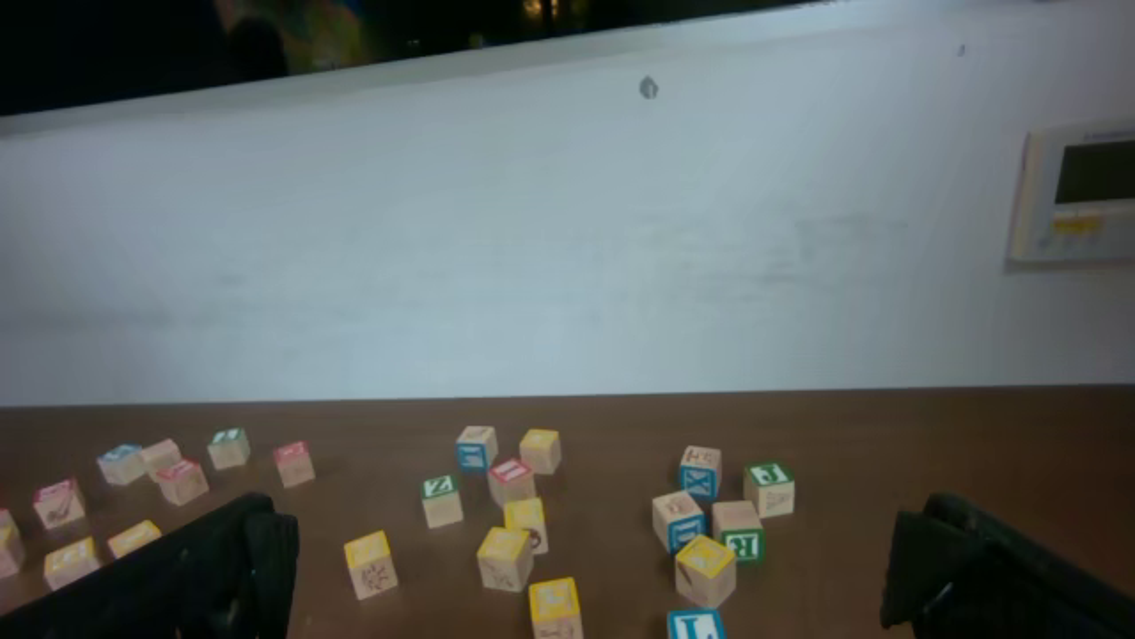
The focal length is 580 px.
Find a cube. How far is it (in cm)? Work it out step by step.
Pixel: (506, 549)
Edges: (477, 555), (533, 563)
Apparent span = √((533 − 477)² + (563 − 555)²) = 57 px
Physical span ≈ 4.4 cm
Distance = focal length × physical span / apparent span = 580 × 4.4 / 57 = 44.8 cm
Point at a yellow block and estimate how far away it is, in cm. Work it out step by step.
Pixel: (554, 597)
Edges: (531, 604), (576, 595)
Apparent span = √((576 − 531)² + (604 − 595)²) = 46 px
Physical span ≈ 3.0 cm
Distance = focal length × physical span / apparent span = 580 × 3.0 / 46 = 37.8 cm
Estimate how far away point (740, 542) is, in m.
0.421
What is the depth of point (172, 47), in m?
0.643
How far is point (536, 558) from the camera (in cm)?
45.5
